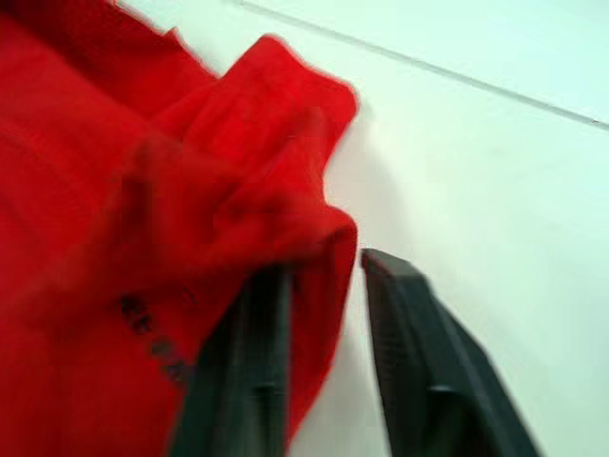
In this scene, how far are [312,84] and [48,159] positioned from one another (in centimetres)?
9.9

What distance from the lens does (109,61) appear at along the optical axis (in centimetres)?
16.4

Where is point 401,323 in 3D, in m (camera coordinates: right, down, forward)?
(0.018, 0.018, 0.069)

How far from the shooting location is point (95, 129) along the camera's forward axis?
12.6 cm

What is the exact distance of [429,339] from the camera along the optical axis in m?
0.064

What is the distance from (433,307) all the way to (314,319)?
3.1 cm

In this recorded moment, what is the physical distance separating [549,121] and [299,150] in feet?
0.462

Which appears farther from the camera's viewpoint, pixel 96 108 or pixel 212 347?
pixel 96 108

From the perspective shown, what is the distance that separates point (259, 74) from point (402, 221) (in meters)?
0.079

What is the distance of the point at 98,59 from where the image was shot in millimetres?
164

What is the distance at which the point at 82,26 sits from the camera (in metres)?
0.159

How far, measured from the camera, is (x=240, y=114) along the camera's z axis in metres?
0.133

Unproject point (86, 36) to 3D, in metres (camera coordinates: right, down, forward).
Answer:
(-0.096, -0.083, 0.161)

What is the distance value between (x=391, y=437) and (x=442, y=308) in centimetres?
2.9

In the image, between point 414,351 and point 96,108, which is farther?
point 96,108

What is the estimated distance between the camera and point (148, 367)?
0.315 ft

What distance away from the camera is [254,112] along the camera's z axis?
0.441ft

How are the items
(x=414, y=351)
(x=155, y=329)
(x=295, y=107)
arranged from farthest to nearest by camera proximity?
(x=295, y=107) → (x=155, y=329) → (x=414, y=351)

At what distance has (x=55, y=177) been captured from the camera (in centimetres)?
12.1

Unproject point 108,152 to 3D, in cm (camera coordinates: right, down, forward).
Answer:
(-6.4, -2.4, 12.1)

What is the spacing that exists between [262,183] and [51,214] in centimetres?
7.2

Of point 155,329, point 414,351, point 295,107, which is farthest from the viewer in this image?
point 295,107
